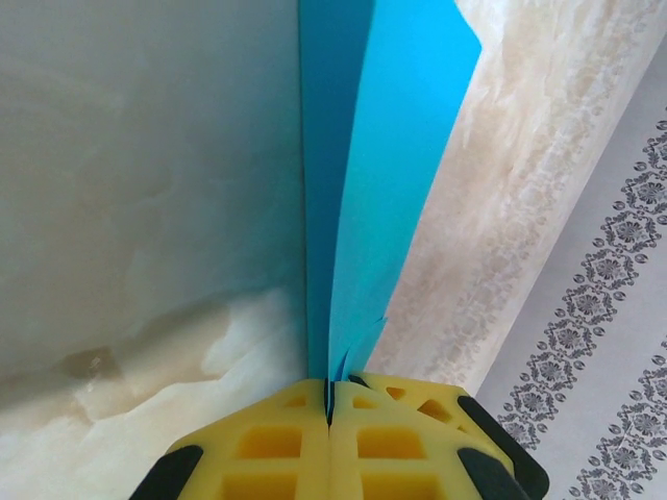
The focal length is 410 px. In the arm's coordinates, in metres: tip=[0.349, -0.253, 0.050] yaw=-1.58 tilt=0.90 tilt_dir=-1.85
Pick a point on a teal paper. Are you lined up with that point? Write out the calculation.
Teal paper: at (420, 52)
Spot straight below the gripper: (233, 330)
Error right in the image ≈ 0.071 m
Error up in the image ≈ 0.059 m
Image right, in the arm's axes = (cos(yaw), sin(yaw)) = (cos(-1.58), sin(-1.58)) = (-0.009, -1.000)
Image up, in the arm's axes = (-sin(yaw), cos(yaw)) = (1.000, -0.009)
Move = error right * image right + error up * image up = 0.071 * (-0.009, -1.000) + 0.059 * (1.000, -0.009) = (0.058, -0.072) m
Goal = tip + move = (0.349, -0.253) + (0.058, -0.072) = (0.407, -0.325) m
Length of the move = sqrt(0.058^2 + (-0.072)^2) = 0.092 m
Lined up (within 0.02 m)? 0.092 >= 0.02, so no
